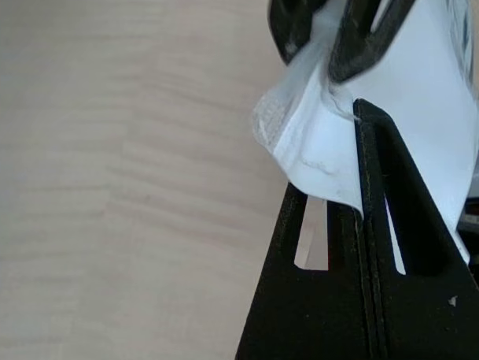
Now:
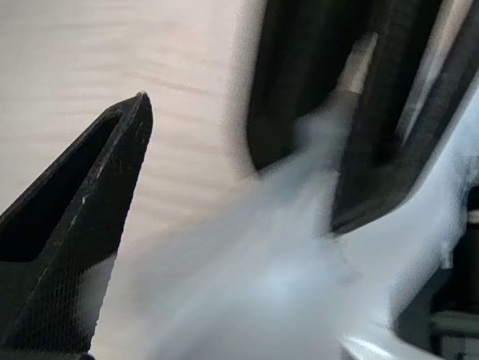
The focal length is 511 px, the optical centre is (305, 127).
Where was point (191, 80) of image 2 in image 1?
[214, 95]
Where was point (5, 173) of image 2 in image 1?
[21, 179]
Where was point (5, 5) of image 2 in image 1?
[33, 15]
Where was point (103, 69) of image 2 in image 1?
[126, 80]
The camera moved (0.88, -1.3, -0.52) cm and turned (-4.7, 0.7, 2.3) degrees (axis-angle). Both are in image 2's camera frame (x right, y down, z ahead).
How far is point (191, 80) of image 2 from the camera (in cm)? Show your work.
In image 1: (214, 95)
Lens distortion: small
Without the rotation = (214, 95) rotated by (4.7, -0.7, -2.3) degrees = (205, 56)
Shift in y = 56 − 80 = -24 px
Pixels from centre = 56 − 127 = -71 px
Depth = (focal length × move down − pixels from centre × move ahead) ÷ shift = (511 × (-1.3) − (-71) × (-0.52)) ÷ (-24) = (-664.3 − 36.92) ÷ (-24) = -701.22 ÷ (-24) = 29.2 cm
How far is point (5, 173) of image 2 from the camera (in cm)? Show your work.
In image 1: (21, 179)
Lens distortion: small
Without the rotation = (21, 179) rotated by (4.7, -0.7, -2.3) degrees = (16, 149)
Shift in y = 149 − 173 = -24 px
Pixels from centre = 149 − 127 = 22 px
Depth = (focal length × move down − pixels from centre × move ahead) ÷ shift = (511 × (-1.3) − 22 × (-0.52)) ÷ (-24) = (-664.3 − (-11.44)) ÷ (-24) = -652.86 ÷ (-24) = 27.2 cm
